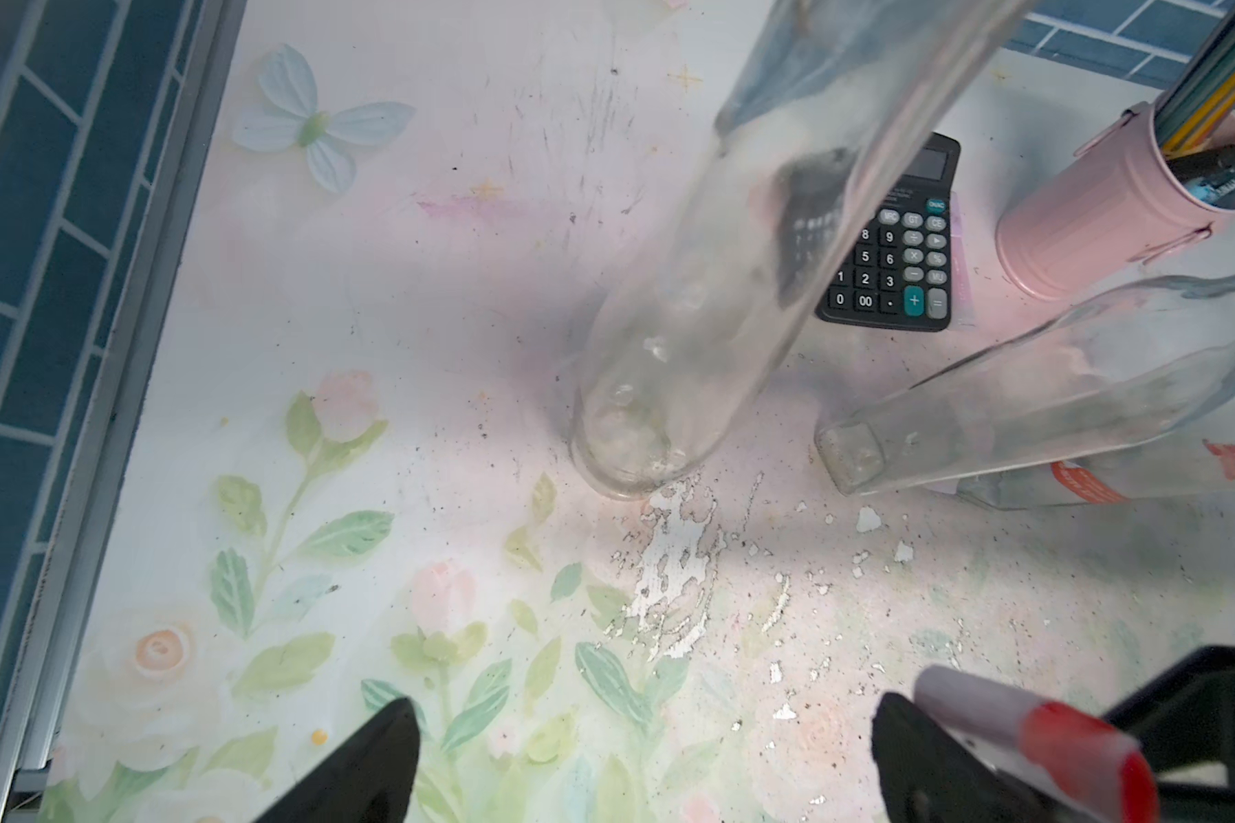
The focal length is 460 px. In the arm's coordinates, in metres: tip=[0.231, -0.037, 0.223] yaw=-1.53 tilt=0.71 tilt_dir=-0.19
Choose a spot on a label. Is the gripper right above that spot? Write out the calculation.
Label: at (1075, 477)
Going straight down, the gripper lands at: (581, 597)
Error right in the picture: about 0.283 m
Error up in the picture: about 0.068 m
Picture right, in the arm's axes = (cos(yaw), sin(yaw)) = (cos(-1.53), sin(-1.53)) = (0.041, -0.999)
Picture up, in the arm's axes = (-sin(yaw), cos(yaw)) = (0.999, 0.041)
Move = error right * picture right + error up * picture up = 0.283 * (0.041, -0.999) + 0.068 * (0.999, 0.041) = (0.080, -0.280) m
Target = tip + move = (0.231, -0.037) + (0.080, -0.280) = (0.311, -0.317) m
Distance to move = sqrt(0.080^2 + (-0.280)^2) = 0.291 m
Lined up (within 0.02 m)? 0.291 >= 0.02, so no
